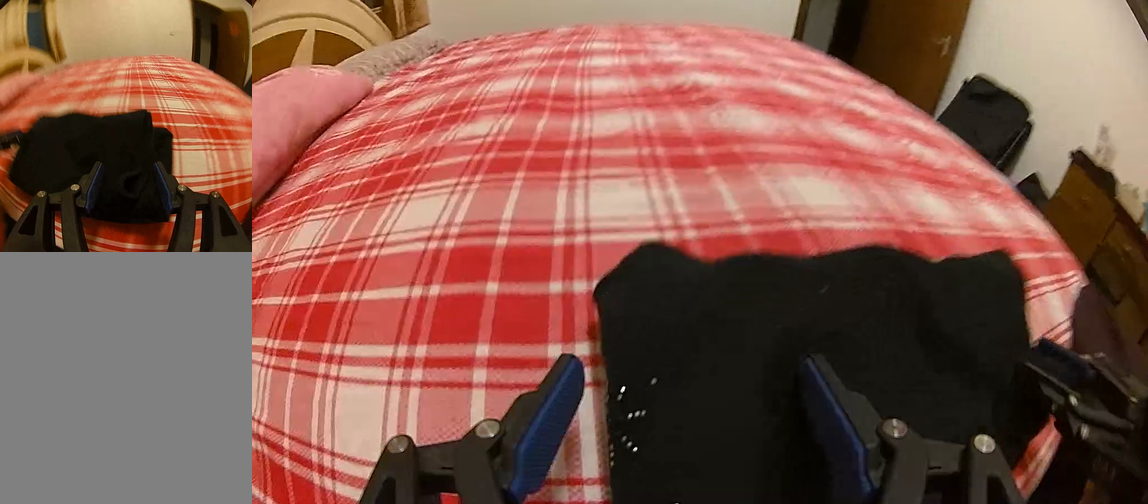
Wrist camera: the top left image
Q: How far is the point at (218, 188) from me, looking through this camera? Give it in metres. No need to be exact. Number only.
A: 0.12
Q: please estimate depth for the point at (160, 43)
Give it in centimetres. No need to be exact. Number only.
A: 179
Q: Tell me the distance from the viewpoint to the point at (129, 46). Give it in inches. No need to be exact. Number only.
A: 71
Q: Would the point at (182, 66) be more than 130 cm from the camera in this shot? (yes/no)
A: No.
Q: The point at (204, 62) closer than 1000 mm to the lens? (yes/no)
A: No.
